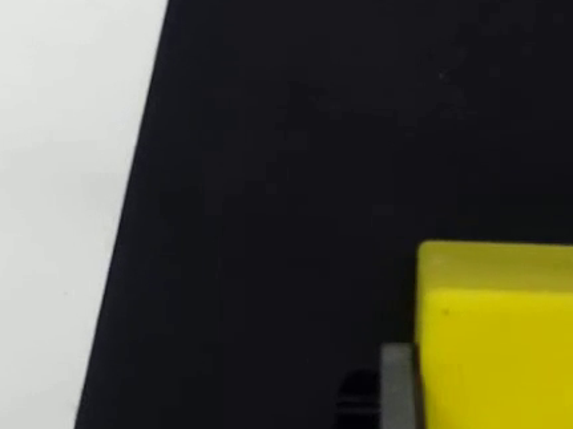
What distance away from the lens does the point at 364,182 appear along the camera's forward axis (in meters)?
0.21

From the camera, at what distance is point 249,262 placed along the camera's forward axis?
213 millimetres

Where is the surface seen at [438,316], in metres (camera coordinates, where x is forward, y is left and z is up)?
(0.154, -0.024, -0.016)

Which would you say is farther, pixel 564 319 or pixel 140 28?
pixel 140 28

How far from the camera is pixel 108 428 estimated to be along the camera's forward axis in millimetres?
223

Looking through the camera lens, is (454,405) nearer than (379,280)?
Yes

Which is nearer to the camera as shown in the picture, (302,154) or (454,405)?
(454,405)

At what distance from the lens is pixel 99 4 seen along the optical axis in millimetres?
212

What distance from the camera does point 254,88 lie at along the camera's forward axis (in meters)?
0.21

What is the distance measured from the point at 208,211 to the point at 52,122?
0.04 meters

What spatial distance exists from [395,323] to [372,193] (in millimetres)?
29

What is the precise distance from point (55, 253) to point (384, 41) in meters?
0.09

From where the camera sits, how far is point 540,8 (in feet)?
0.65

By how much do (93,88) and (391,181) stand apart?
0.07m

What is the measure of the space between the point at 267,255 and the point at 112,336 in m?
0.04

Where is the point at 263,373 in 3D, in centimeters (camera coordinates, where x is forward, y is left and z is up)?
(21.6, 0.5, -3.6)

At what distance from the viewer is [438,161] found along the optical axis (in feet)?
0.67

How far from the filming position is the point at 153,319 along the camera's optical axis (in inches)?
8.59

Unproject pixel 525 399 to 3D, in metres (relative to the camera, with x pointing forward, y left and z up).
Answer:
(0.153, -0.039, -0.030)

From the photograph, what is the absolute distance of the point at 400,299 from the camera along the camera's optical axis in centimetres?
21.0
